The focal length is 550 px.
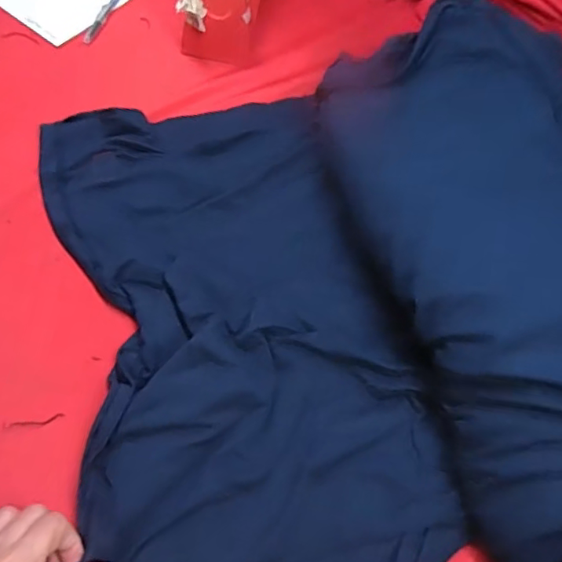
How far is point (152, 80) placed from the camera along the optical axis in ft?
1.88

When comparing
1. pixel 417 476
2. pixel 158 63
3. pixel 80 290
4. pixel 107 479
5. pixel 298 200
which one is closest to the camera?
pixel 107 479

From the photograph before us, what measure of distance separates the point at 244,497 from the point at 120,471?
0.09m

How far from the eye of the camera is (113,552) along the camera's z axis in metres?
0.36

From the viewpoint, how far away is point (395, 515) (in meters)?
0.41

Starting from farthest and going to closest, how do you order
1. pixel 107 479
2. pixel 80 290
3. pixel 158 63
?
pixel 158 63 > pixel 80 290 > pixel 107 479

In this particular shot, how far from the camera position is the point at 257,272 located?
18.20 inches

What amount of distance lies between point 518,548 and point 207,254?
30.6cm

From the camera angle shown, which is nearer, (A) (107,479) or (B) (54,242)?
(A) (107,479)

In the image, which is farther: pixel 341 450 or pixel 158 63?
pixel 158 63

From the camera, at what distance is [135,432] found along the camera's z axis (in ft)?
1.31

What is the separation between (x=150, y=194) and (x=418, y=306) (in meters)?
0.26

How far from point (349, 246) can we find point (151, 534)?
0.893 ft

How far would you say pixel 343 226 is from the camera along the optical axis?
489 mm

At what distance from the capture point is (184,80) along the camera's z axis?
1.914 feet

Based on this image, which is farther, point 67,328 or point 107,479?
point 67,328

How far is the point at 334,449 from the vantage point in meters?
0.42

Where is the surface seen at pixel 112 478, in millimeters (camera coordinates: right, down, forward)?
(-119, 138, 381)

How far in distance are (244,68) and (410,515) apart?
46.5 centimetres

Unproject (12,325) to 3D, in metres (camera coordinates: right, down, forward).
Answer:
(-0.224, 0.037, 0.442)

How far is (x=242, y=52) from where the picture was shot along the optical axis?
59.0 centimetres

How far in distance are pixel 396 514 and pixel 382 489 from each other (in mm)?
18

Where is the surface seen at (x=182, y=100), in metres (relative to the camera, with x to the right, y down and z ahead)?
(-0.105, -0.190, 0.567)
